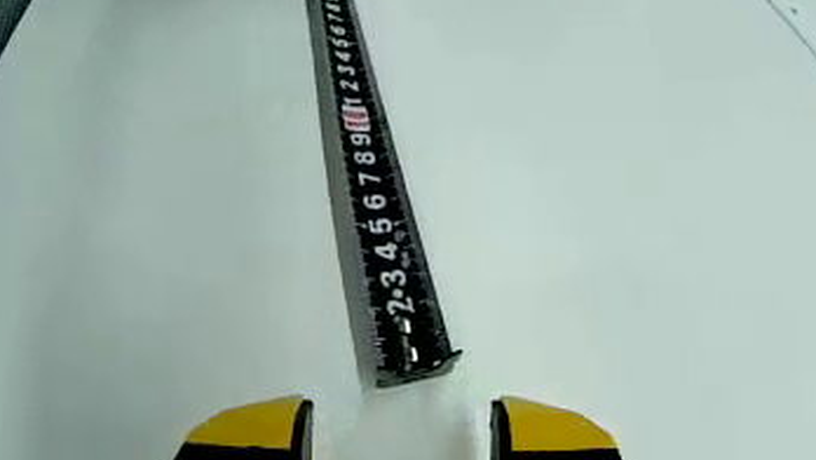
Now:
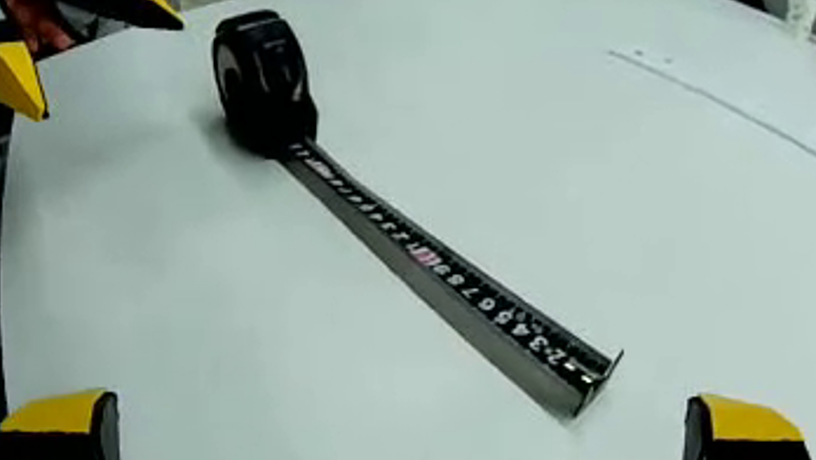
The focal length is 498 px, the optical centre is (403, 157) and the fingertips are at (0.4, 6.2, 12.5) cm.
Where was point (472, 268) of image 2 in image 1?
[391, 154]
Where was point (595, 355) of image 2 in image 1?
[441, 334]
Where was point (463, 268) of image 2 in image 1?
[383, 148]
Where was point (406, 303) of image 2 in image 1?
[308, 161]
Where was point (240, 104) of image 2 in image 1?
out of view
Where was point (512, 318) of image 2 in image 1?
[389, 231]
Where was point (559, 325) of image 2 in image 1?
[430, 272]
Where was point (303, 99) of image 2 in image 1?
out of view
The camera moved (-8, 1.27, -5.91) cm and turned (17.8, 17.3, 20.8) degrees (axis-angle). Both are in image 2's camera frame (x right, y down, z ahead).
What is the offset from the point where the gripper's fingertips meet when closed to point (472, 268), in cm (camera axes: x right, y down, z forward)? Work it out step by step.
Match in image 1: (391, 154)
Lens distortion: small
With the camera's turn undone = (391, 154) rotated by (-17.8, -17.3, -20.8) degrees = (262, 350)
Shift in x = 262 - 472 = -210 px
Pixels from centre = 262 - 403 = -141 px
Depth = (focal length × move right - pixels from centre × move ahead) / shift = (498 × (-8) - (-141) × (-5.91)) / (-210) = (-3984 - 833.31) / (-210) = -4817.31 / (-210) = 22.9 cm
Right of the camera ≈ 3.3 cm
Down from the camera ≈ 5.2 cm
From the fingertips = (right, down, depth) - fingertips = (3.3, 5.2, 22.9) - (0.4, 6.2, 12.5) = (2.9, -1.0, 10.4) cm
If I closed now, would that point be between the fingertips? no
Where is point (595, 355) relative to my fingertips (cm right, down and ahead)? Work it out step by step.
Match in image 1: (441, 334)
Lens distortion: too large to triangulate
Estimated depth ≈ 17.9 cm
Right of the camera ≈ 7.8 cm
Down from the camera ≈ 8.0 cm
From the fingertips = (right, down, depth) - fingertips = (7.8, 8.0, 17.9) - (0.4, 6.2, 12.5) = (7.4, 1.8, 5.4) cm
If I closed now, would that point be between the fingertips? no
